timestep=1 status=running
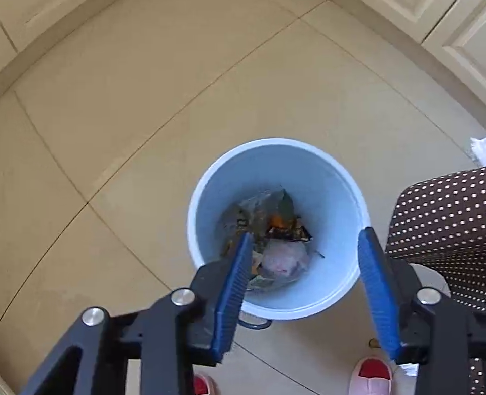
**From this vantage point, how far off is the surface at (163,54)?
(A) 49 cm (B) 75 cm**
B

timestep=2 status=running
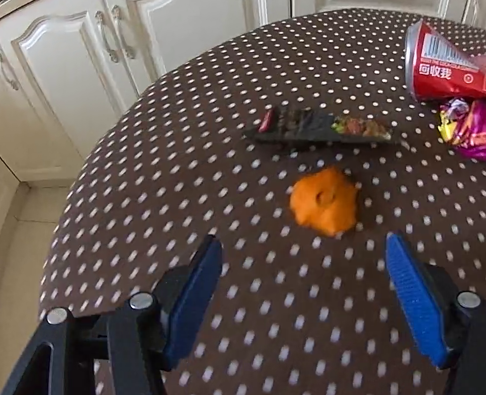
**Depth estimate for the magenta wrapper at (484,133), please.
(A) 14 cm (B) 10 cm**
A

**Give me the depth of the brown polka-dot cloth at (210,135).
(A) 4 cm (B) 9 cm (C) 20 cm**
C

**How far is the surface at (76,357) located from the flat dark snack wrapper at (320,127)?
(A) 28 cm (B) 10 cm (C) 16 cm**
C

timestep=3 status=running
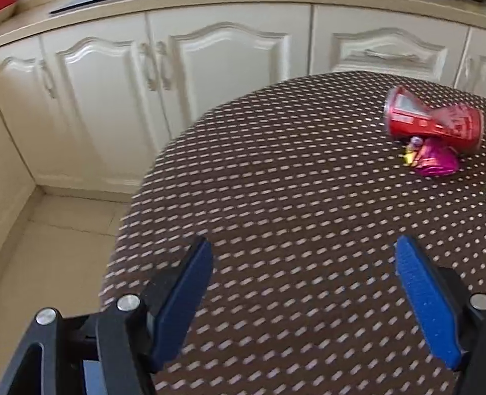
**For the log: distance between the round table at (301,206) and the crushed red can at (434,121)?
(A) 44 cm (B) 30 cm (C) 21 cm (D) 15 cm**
D

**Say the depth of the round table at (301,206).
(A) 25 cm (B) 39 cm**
A

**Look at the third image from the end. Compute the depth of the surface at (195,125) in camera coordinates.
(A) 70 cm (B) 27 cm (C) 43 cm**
A

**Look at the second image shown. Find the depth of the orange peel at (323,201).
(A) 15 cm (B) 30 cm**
A

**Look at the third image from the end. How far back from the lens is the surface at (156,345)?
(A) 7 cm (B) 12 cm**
A

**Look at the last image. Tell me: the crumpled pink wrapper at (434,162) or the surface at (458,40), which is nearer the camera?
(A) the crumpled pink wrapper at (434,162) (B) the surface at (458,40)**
A

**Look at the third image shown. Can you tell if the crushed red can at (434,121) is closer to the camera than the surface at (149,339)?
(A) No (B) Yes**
A

